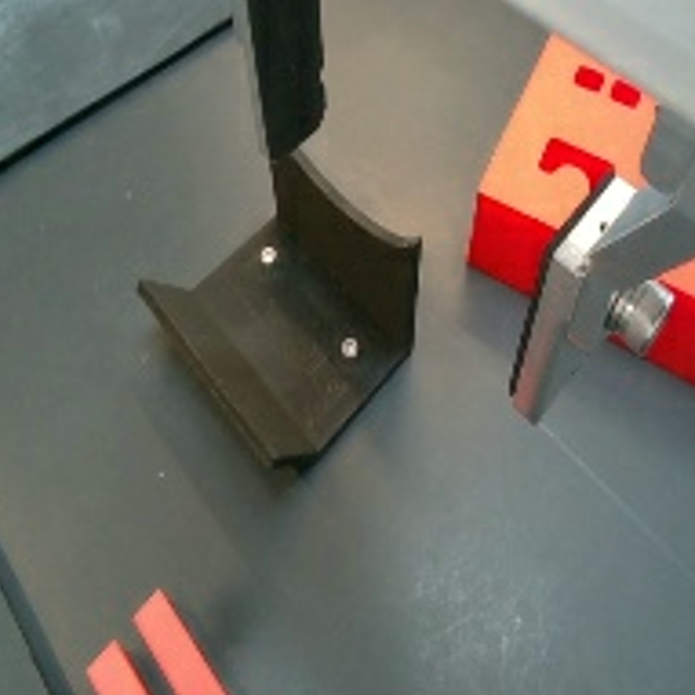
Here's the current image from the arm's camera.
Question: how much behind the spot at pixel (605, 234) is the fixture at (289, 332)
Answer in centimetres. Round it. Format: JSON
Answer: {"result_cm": 24}

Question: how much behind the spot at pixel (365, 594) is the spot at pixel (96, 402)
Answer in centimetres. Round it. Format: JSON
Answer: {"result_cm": 5}

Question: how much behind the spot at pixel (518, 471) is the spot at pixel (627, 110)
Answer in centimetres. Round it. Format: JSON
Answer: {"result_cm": 5}

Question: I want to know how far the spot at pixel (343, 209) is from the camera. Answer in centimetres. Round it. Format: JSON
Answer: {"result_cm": 32}

